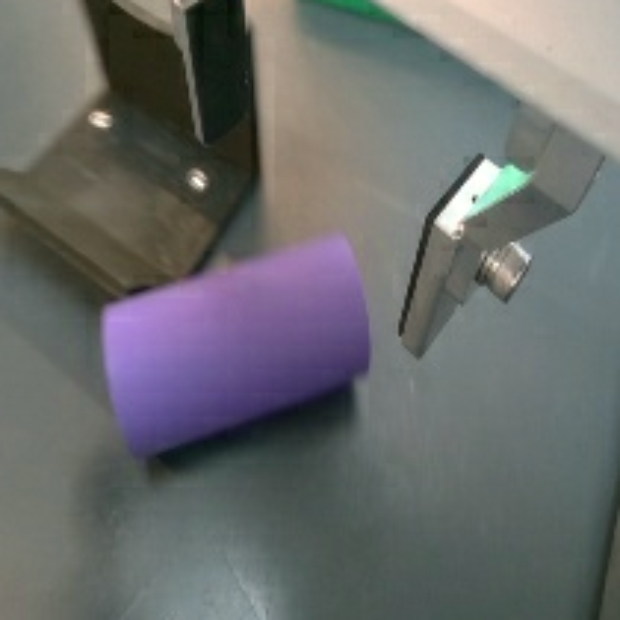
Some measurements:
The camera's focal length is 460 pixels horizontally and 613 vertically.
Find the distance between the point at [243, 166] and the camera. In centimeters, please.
26.4 centimeters
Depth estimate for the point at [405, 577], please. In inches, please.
7.3 inches
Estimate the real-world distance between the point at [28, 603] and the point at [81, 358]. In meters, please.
0.082 meters
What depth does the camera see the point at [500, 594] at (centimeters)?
18.3 centimeters
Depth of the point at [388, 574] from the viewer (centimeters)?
18.5 centimeters
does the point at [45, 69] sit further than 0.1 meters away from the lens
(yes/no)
Yes
